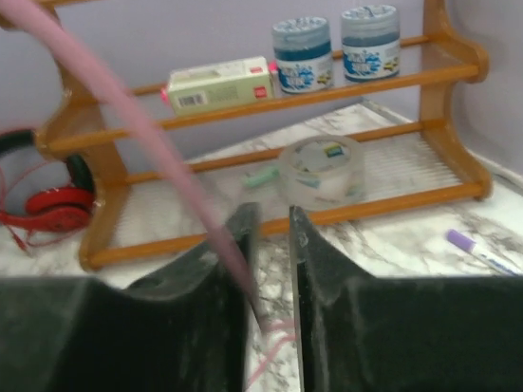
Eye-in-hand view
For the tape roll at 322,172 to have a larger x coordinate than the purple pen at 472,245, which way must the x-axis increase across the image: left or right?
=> left
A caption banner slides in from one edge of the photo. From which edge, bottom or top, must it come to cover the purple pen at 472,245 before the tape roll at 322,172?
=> bottom
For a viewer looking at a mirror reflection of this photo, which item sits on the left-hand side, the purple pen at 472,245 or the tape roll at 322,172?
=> the purple pen
